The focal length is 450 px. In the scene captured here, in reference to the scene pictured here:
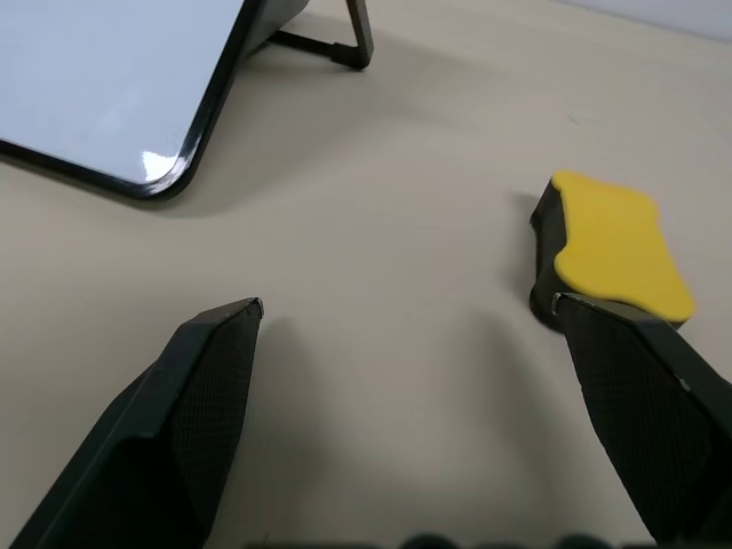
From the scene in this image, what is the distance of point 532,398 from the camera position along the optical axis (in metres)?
0.12

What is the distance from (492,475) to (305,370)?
2.03 inches

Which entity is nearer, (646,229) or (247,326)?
(247,326)

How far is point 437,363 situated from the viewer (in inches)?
4.92

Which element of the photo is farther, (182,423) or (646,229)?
(646,229)

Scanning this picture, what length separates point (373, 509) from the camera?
0.10m

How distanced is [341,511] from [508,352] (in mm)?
65

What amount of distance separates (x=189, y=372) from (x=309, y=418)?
1.94 inches

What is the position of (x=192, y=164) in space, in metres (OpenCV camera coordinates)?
(-0.054, -0.035, 0.144)

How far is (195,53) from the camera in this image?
15.0 centimetres

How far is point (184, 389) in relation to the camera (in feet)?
0.21

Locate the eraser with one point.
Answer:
[613,245]

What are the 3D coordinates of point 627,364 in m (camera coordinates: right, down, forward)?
(0.045, 0.015, 0.075)

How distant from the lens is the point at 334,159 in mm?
178

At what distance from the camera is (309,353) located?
0.397 ft

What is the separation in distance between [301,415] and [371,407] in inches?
0.69

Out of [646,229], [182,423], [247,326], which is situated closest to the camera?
[182,423]

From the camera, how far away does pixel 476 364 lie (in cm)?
12.6
